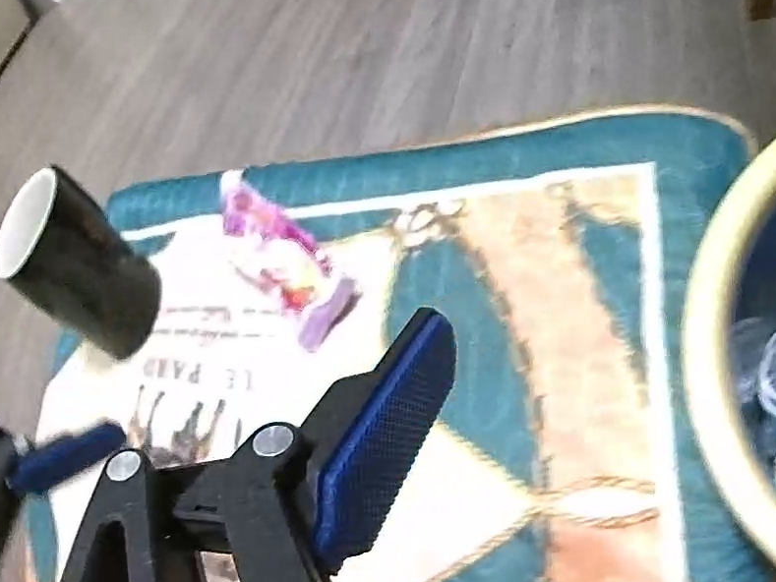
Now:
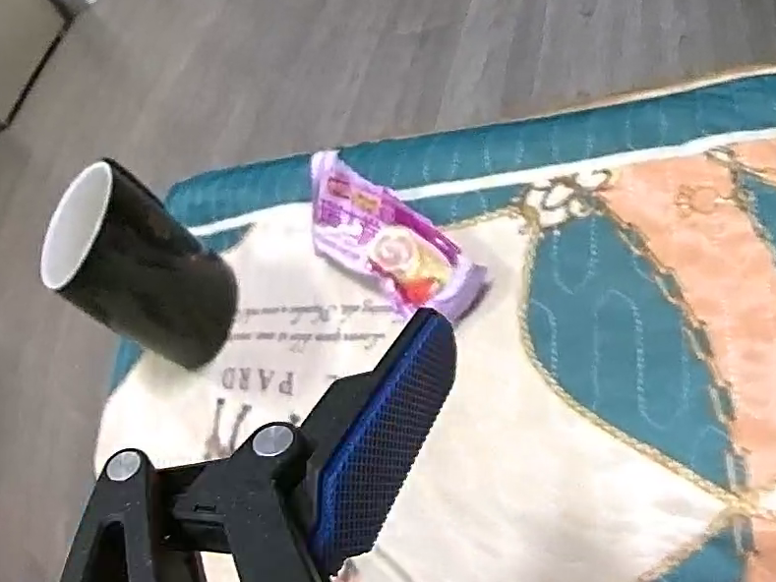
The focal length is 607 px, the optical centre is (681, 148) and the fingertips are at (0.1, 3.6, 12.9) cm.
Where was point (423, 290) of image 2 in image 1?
[303, 297]
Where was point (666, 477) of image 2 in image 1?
[484, 473]
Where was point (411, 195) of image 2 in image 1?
[301, 213]
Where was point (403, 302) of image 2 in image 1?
[288, 306]
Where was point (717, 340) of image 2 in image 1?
[536, 356]
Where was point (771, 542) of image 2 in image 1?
[568, 541]
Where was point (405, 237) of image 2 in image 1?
[292, 250]
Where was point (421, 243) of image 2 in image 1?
[303, 256]
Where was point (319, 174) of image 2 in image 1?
[226, 191]
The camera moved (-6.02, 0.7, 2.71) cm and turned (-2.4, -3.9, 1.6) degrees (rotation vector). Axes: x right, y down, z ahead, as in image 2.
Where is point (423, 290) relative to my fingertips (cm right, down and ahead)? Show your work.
Same point in image 1: (303, 297)
Lens distortion: too large to triangulate
Depth by eye ≈ 26.0 cm
Right of the camera ≈ -12.1 cm
Down from the camera ≈ 6.6 cm
From the fingertips = (right, down, depth) − fingertips = (-12.1, 6.6, 26.0) − (0.1, 3.6, 12.9) = (-12.2, 3.0, 13.1) cm
Is that point where the fingertips would close? no
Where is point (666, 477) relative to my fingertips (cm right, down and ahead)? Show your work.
Same point in image 1: (484, 473)
Lens distortion: too large to triangulate
Depth by eye ≈ 20.9 cm
Right of the camera ≈ -0.6 cm
Down from the camera ≈ 12.7 cm
From the fingertips = (right, down, depth) − fingertips = (-0.6, 12.7, 20.9) − (0.1, 3.6, 12.9) = (-0.7, 9.1, 8.0) cm
Is that point where the fingertips would close? no
